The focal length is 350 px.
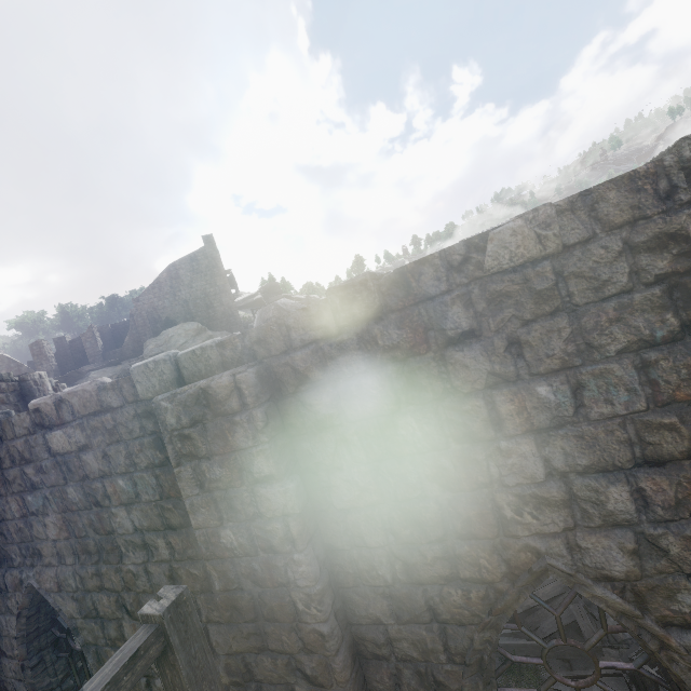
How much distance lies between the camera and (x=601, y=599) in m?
2.73

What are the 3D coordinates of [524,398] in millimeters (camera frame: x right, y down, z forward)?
(1380, 413, 2668)

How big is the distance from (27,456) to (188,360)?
3678mm

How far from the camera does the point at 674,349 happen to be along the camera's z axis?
90.9 inches

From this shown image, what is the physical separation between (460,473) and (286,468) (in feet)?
5.22

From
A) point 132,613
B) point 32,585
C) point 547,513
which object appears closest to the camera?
point 547,513

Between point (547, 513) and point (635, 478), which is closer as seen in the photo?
point (635, 478)

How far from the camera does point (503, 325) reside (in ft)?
8.65

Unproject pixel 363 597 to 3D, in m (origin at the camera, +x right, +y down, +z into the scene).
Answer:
(0.18, 2.56, 3.51)

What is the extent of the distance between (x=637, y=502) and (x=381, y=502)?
77.6 inches

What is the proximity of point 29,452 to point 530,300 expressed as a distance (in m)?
6.81

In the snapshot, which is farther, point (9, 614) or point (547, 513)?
point (9, 614)

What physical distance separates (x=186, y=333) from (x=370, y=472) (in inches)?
1380

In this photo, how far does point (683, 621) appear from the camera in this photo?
2529 millimetres

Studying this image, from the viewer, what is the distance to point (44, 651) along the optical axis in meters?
6.04

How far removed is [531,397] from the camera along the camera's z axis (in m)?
2.65

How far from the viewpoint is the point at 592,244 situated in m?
2.38

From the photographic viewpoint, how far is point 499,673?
3465 mm

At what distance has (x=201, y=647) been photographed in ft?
9.66

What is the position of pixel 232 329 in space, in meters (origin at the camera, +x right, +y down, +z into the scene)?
(-13.21, -1.83, 40.44)

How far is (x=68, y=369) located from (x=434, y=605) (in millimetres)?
49538

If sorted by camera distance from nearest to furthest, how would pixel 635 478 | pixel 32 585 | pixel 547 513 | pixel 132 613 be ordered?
pixel 635 478 < pixel 547 513 < pixel 132 613 < pixel 32 585
